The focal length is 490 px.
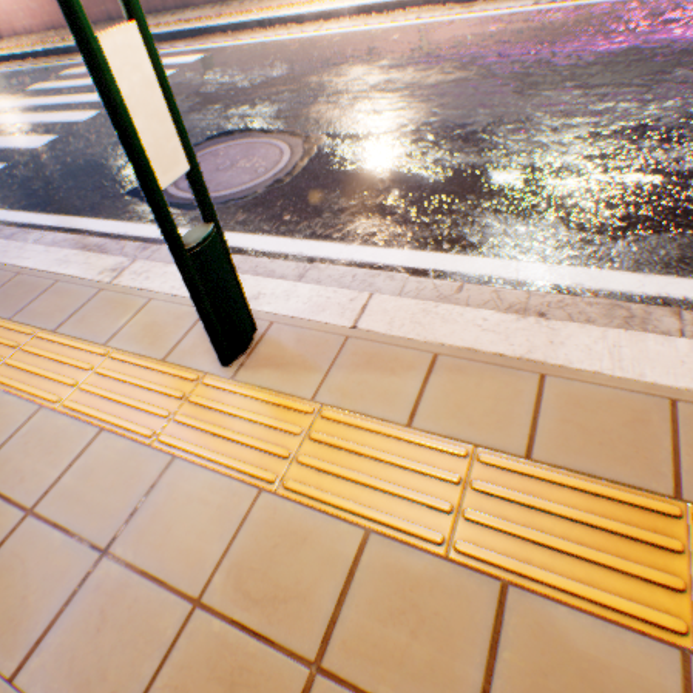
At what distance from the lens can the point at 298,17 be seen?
7.22 meters

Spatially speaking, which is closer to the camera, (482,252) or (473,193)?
(482,252)

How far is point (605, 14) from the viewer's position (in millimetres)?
5054

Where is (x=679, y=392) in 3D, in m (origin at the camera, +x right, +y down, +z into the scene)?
(0.97, 0.12, 1.55)

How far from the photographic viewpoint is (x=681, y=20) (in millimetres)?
4513

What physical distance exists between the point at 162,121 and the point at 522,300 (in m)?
1.62

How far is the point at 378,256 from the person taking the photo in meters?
2.62

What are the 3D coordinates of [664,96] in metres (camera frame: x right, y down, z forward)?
(2.19, -1.75, 3.44)

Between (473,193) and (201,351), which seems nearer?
(201,351)

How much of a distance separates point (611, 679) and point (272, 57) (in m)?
7.03

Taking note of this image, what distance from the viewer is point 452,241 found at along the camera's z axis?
8.58 feet

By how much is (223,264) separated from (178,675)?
116 centimetres

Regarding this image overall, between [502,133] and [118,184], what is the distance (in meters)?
3.08

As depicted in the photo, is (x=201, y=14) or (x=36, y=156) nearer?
(x=36, y=156)

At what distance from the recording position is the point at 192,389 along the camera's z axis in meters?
1.83

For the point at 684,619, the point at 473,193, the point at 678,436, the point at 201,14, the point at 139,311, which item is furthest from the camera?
the point at 201,14

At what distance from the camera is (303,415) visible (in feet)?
5.49

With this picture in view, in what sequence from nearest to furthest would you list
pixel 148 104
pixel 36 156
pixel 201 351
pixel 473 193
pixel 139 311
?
pixel 148 104
pixel 201 351
pixel 139 311
pixel 473 193
pixel 36 156

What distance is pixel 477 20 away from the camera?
5773mm

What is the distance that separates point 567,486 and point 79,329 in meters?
2.04

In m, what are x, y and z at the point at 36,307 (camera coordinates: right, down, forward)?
(-1.59, -0.20, 2.40)

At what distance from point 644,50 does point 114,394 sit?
4.90 meters

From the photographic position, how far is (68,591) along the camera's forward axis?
53.9 inches
